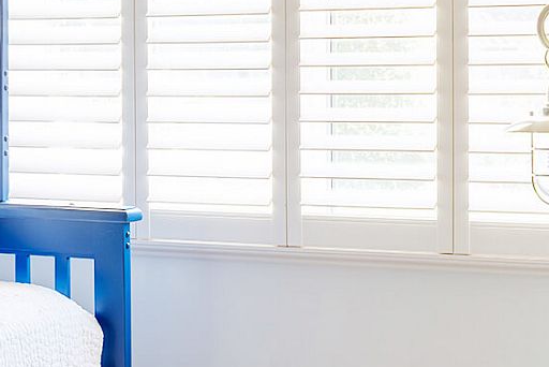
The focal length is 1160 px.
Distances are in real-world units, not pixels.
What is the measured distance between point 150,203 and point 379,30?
0.79m

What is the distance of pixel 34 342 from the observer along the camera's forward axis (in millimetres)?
2457

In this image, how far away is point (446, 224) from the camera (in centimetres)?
290

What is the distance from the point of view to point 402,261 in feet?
9.74

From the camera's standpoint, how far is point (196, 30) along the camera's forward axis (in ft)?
10.3

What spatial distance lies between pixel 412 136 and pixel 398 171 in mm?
94

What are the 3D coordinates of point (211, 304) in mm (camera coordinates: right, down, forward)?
(-173, 333, 3194)

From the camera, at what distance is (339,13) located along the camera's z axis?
3020 mm

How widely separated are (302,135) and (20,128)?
0.85 metres

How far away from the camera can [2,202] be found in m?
2.92

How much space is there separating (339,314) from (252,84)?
0.65m

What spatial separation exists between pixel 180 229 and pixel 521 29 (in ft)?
3.47

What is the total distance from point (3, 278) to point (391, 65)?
135cm

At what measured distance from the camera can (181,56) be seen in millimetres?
3164

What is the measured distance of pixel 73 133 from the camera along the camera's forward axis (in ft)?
10.7

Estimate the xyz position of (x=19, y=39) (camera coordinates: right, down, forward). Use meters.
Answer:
(-0.73, -0.41, 3.32)

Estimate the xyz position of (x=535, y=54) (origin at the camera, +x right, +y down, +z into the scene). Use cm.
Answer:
(63, -31, 281)

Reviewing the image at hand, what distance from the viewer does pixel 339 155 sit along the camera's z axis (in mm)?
3020
